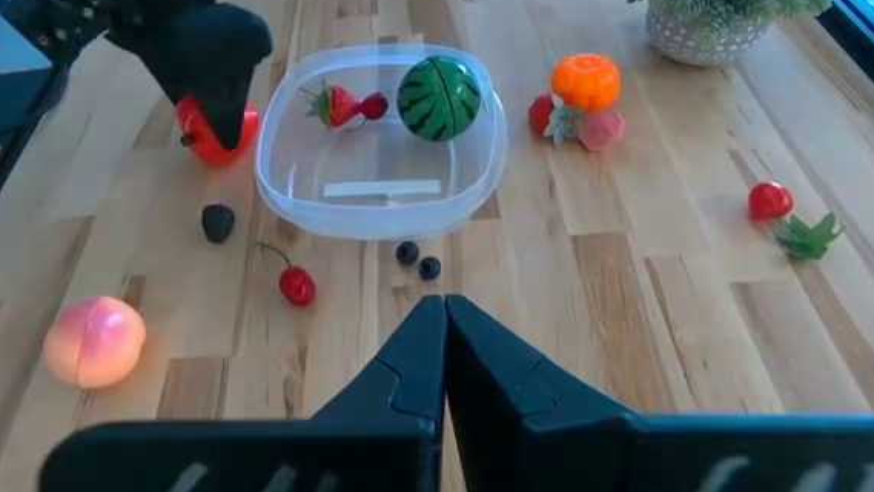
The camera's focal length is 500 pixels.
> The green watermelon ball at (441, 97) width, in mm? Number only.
58
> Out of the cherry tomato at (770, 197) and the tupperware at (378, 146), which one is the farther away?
tupperware
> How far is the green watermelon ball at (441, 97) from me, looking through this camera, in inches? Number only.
13.5
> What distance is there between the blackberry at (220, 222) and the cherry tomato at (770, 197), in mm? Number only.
379
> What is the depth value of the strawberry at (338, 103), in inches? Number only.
14.9
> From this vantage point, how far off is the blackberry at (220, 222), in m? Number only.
0.357
